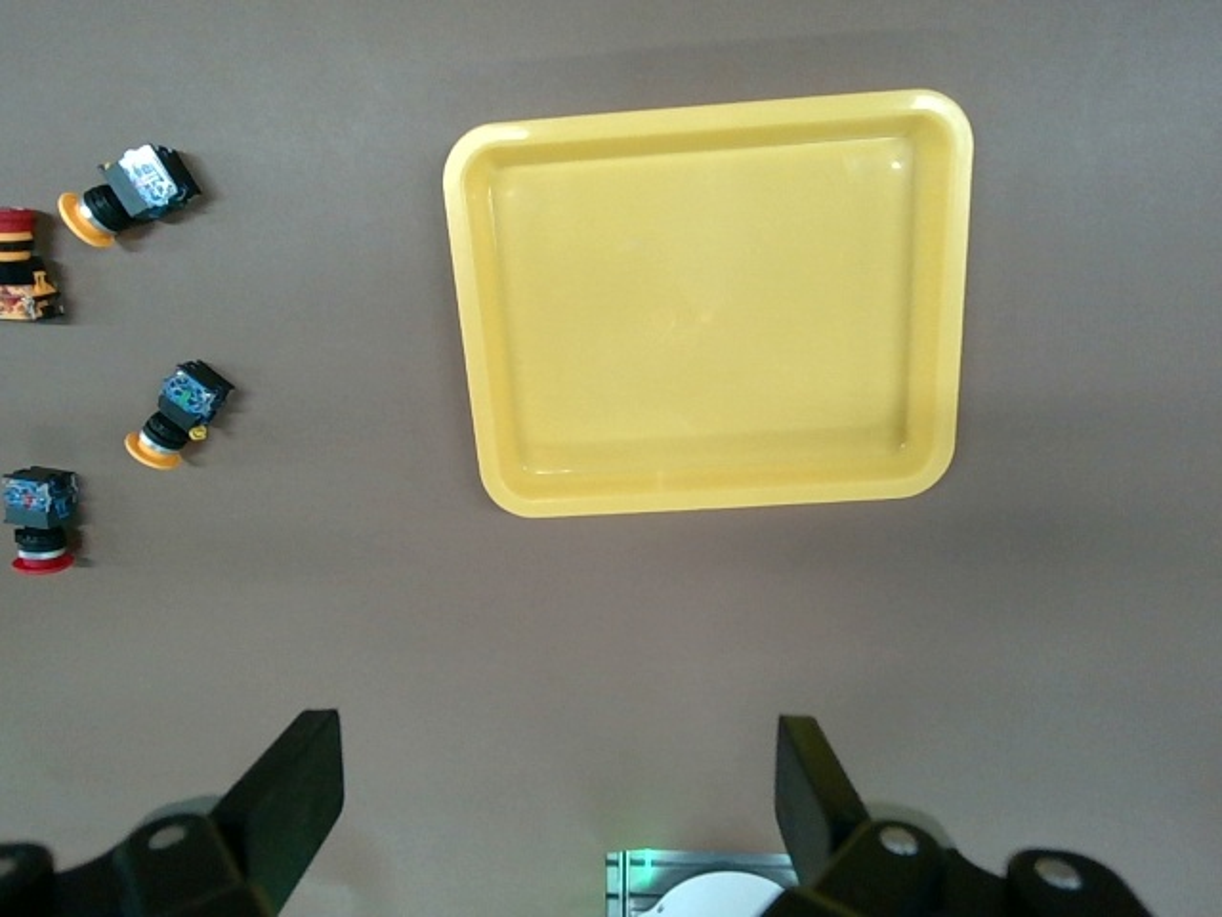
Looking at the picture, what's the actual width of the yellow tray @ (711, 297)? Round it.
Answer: Around 33 centimetres.
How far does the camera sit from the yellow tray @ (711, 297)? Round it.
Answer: Around 52 centimetres.
